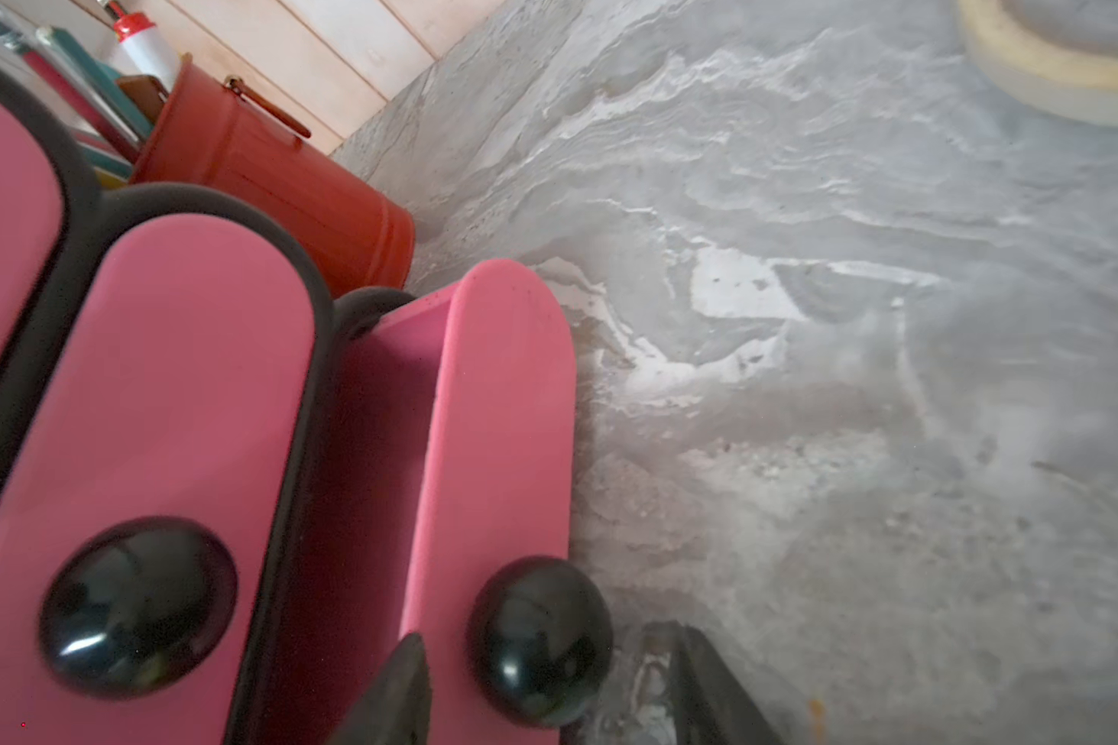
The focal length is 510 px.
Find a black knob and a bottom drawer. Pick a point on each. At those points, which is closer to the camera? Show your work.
Black knob: at (537, 656), depth ≈ 10.1 cm
Bottom drawer: at (493, 434), depth ≈ 13.0 cm
Depths: 10.1 < 13.0
Closer to the camera: black knob
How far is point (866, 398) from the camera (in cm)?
11.6
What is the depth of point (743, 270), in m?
0.146
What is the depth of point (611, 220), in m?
0.190
